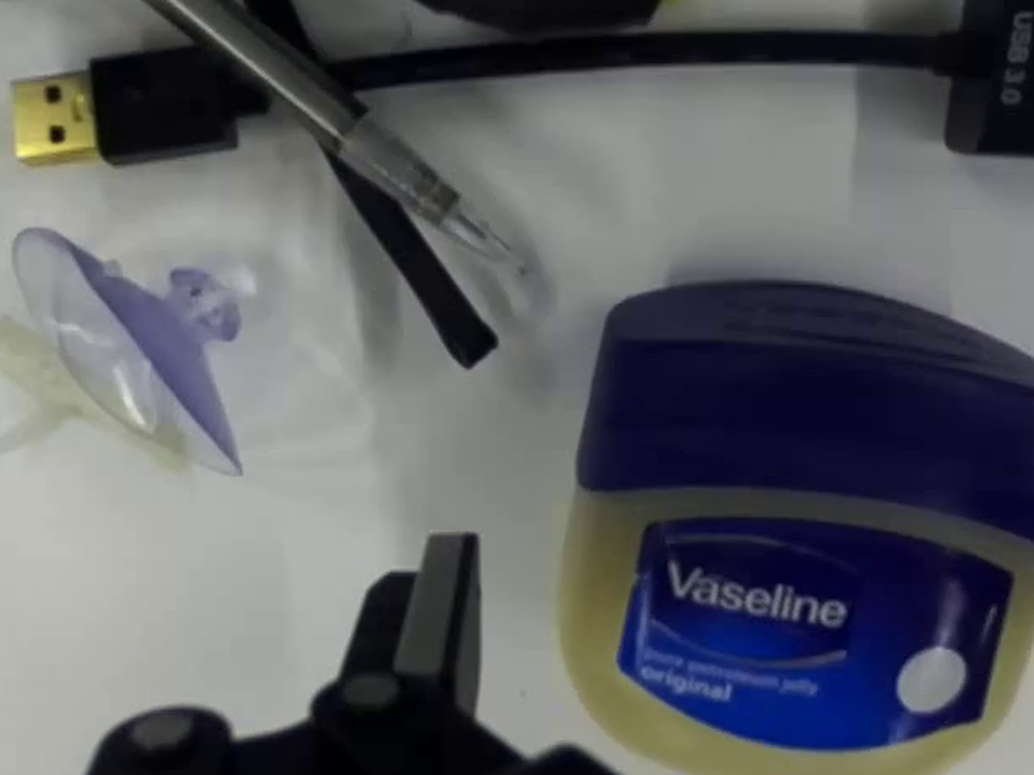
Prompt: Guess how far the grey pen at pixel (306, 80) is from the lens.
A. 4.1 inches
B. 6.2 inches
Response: B

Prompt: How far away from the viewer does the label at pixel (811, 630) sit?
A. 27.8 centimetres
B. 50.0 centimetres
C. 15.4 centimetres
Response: C

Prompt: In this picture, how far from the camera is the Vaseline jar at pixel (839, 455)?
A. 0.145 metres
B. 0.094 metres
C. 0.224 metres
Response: A

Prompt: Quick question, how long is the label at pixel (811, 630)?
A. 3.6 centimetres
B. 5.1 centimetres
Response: B

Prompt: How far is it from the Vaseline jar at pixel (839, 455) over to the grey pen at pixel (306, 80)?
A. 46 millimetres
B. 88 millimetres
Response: B

